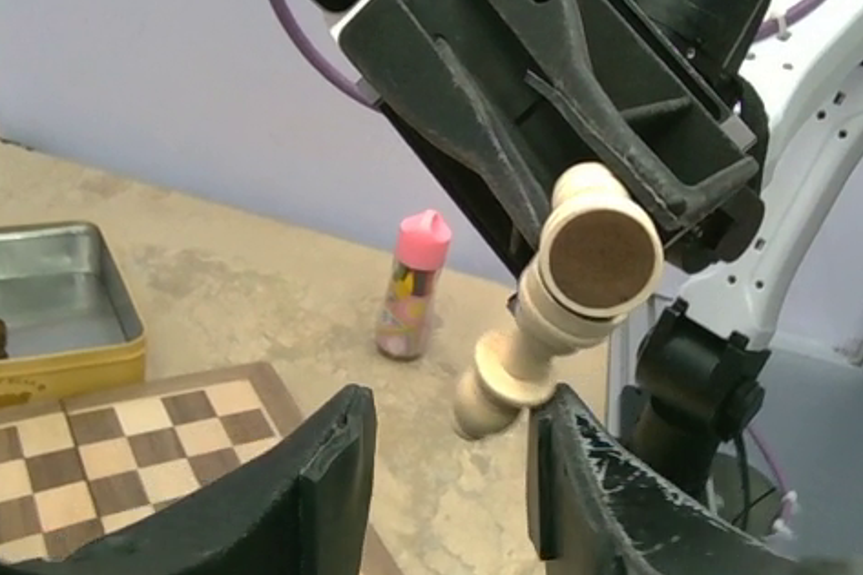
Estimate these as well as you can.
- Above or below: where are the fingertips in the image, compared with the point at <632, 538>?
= above
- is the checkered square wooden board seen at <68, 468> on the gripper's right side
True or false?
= false
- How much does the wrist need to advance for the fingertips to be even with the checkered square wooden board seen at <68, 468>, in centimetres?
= 14.7
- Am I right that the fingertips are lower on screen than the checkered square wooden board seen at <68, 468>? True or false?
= false
